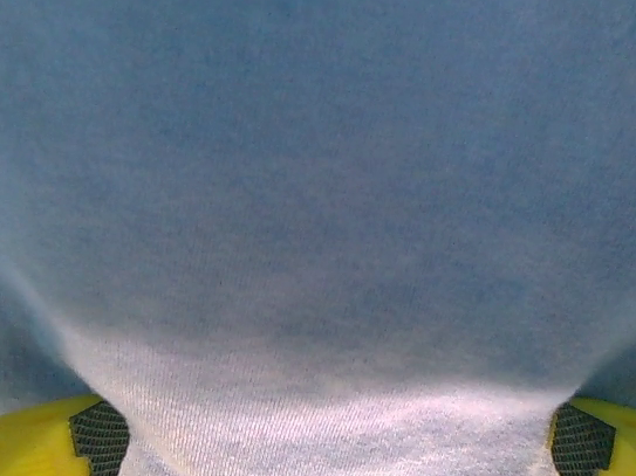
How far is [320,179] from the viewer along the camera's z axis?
0.074 m

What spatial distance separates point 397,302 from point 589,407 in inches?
1.56

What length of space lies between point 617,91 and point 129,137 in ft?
0.248

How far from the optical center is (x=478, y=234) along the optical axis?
7.7 centimetres

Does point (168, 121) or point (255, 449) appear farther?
point (255, 449)

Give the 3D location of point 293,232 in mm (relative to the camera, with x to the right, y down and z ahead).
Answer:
(-4, -1, 77)

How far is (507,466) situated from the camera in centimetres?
9.5

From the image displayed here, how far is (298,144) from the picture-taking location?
0.072m

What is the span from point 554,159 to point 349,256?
0.121 ft

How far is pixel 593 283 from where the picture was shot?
0.078 metres

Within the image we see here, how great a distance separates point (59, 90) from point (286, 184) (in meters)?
0.037

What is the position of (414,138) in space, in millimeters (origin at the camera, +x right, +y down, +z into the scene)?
(15, -16, 72)

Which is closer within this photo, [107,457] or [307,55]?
[307,55]

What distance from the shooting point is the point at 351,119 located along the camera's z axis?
7.1 centimetres

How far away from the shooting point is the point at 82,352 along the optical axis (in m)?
0.086

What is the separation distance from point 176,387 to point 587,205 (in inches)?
3.16

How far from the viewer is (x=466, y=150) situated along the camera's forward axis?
0.238ft

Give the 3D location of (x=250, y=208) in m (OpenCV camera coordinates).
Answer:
(-0.011, -0.005, 0.076)

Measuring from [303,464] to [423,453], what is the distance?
0.025 m

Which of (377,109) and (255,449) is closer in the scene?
(377,109)

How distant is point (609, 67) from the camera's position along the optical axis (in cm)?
6.7
